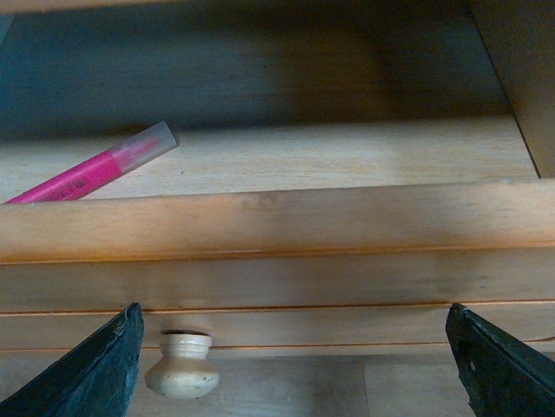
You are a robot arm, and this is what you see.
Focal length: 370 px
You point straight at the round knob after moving 3 centimetres to the left and 2 centimetres down.
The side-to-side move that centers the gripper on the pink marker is 10 centimetres to the left.
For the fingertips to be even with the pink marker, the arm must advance 11 centimetres.
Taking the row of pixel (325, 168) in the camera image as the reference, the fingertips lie below it.
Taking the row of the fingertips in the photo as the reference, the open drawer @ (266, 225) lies above it.
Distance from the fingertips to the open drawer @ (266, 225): 4 centimetres.
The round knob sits 11 centimetres from the camera.
